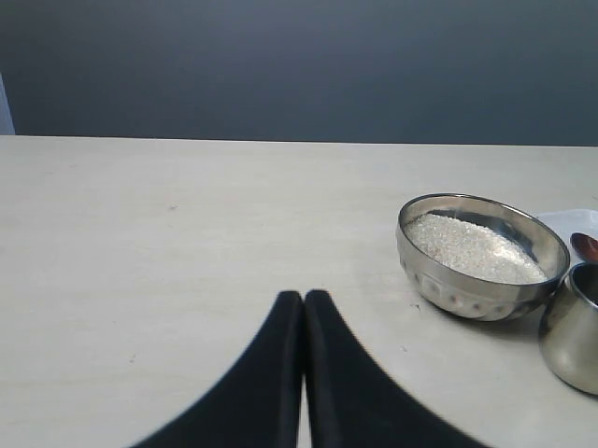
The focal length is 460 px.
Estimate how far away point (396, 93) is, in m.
0.942
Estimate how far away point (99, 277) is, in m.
0.413
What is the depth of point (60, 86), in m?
0.860
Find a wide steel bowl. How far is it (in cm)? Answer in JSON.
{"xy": [481, 255], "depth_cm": 44.6}
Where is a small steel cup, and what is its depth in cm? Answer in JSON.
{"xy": [574, 326], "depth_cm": 33.9}
